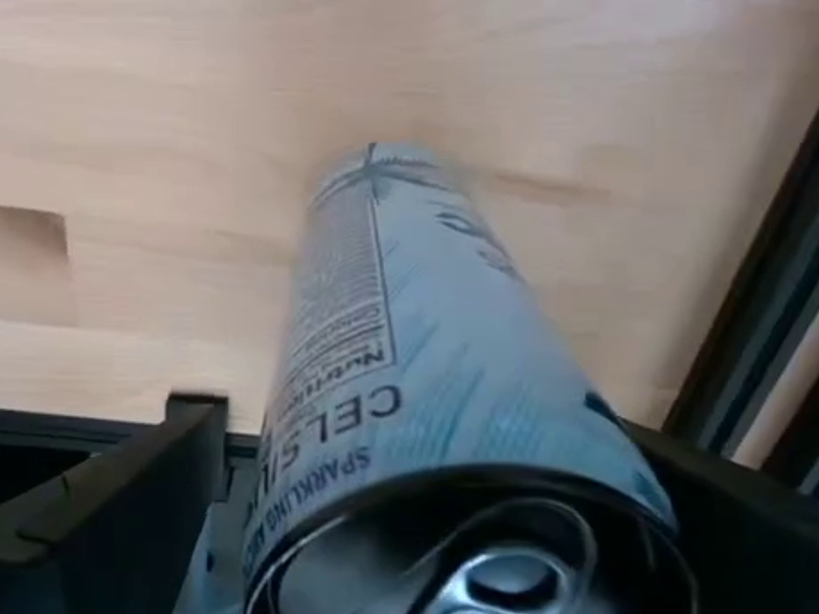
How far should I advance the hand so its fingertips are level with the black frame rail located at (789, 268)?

0.110 metres.

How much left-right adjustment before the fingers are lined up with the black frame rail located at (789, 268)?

0.154 metres right.

